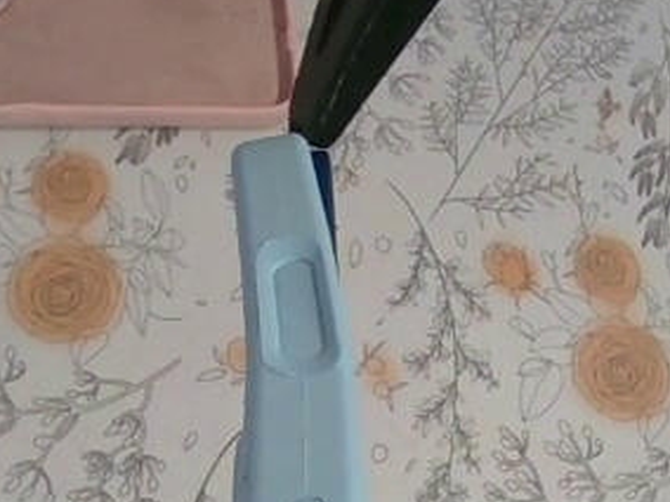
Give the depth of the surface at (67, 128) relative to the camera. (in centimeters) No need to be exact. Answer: The camera is 38 cm from the surface at (67, 128).
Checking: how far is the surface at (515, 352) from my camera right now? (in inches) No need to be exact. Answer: 15 in, roughly.
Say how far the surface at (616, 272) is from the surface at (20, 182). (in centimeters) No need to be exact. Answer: Roughly 23 cm.
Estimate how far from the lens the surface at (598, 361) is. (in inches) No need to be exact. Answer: I'd estimate 15 in.
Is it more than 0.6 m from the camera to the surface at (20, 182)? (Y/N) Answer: N
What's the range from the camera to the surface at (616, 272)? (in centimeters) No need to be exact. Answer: Maybe 40 cm.
